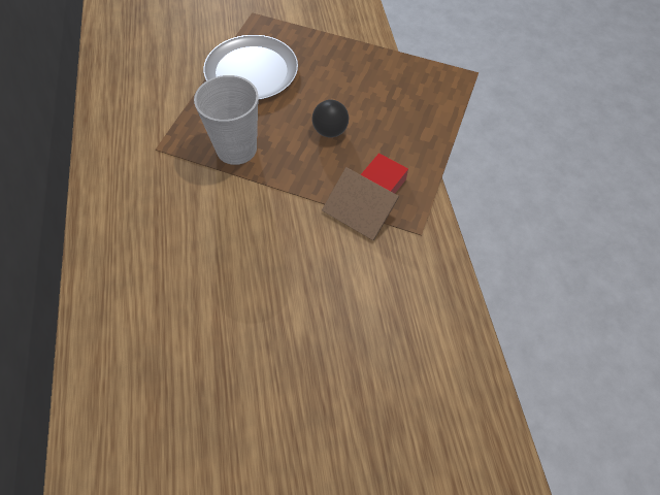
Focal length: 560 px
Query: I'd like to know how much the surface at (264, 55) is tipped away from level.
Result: Roughly 0 deg
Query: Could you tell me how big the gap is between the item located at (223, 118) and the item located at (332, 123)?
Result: Roughly 3.4 inches
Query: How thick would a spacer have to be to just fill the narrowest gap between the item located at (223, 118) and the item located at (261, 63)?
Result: Roughly 2.3 inches
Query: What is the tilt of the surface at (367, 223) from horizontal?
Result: Roughly 31 deg
